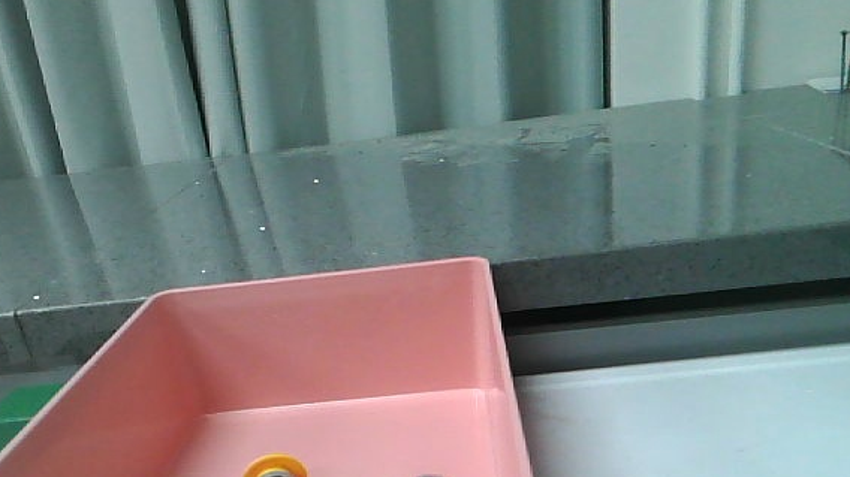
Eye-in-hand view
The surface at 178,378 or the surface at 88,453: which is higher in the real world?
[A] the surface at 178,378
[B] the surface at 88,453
B
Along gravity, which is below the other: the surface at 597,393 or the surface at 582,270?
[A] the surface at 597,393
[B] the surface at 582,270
A
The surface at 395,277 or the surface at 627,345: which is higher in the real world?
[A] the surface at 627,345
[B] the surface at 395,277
B
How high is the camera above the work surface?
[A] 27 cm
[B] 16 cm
A
